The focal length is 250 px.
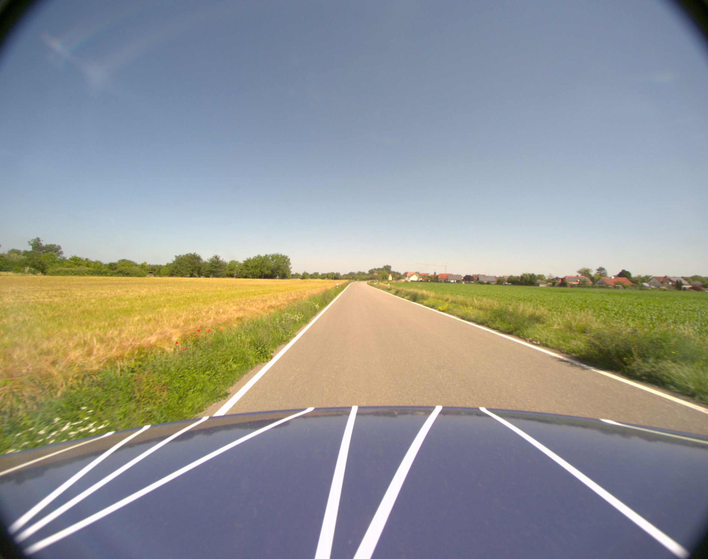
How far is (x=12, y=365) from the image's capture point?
408 centimetres

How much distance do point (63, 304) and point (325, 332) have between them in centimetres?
1413

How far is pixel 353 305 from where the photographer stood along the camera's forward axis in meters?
16.0

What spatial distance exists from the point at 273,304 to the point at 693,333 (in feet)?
69.0

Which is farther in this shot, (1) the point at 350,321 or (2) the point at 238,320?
(1) the point at 350,321

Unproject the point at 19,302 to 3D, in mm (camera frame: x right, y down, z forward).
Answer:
(-17537, 1034, 12991)

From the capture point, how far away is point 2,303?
1253cm

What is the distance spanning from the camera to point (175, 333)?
653cm

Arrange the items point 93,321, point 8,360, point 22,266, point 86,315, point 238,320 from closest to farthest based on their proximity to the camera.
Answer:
1. point 8,360
2. point 238,320
3. point 93,321
4. point 86,315
5. point 22,266

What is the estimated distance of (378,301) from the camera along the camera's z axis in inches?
727

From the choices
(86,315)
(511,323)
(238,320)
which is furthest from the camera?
(86,315)

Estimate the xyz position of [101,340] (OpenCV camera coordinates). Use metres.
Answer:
(-5.80, 1.33, 5.67)

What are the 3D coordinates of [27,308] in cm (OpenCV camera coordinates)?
(-1441, 114, 1092)

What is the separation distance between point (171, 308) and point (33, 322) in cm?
484

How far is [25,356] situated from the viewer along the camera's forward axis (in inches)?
183

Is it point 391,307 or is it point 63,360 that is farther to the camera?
point 391,307

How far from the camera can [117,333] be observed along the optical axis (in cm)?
688

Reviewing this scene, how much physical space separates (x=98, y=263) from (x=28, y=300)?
91283 millimetres

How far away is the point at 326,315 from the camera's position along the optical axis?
11.8 m

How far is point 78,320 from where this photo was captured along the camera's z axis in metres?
8.84

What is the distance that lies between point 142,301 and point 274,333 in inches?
548

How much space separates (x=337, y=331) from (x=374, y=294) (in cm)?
1785

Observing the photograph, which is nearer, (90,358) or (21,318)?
(90,358)
